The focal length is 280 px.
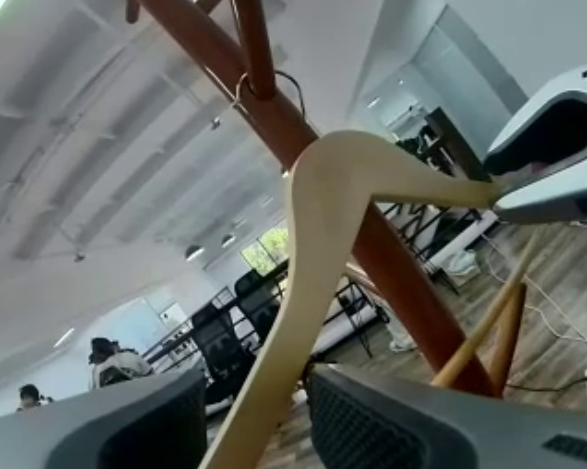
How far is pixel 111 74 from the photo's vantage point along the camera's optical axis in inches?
79.06

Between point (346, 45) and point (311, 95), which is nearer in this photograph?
point (346, 45)

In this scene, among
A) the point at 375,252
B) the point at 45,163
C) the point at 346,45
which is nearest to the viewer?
the point at 375,252

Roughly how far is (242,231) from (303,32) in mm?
3311

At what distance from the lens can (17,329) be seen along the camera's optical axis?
278.4 centimetres

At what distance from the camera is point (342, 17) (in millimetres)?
2518

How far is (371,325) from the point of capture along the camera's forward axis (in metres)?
2.877

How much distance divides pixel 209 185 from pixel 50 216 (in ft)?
8.945

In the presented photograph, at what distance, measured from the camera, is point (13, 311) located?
2.856 metres

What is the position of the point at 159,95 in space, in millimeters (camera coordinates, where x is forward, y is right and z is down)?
(3039, -1640, -1780)

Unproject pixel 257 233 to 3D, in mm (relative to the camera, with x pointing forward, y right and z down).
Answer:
(4873, -631, -17)

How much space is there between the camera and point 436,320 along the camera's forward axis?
7.26 inches

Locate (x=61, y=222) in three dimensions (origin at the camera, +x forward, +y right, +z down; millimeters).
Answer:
(3329, -3446, -196)

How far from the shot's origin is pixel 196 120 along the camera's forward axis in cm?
394.2

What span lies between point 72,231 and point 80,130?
6.802 feet

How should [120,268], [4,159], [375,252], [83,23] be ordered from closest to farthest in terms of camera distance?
[375,252], [83,23], [4,159], [120,268]

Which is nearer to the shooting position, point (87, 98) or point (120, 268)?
point (87, 98)

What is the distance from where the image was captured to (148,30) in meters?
1.921

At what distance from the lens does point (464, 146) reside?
2606 mm

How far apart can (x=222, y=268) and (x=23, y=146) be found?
139.04 inches

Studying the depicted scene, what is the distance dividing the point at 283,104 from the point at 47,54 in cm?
263.6

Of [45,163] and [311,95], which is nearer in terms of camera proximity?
[45,163]

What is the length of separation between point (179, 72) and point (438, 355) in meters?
3.802
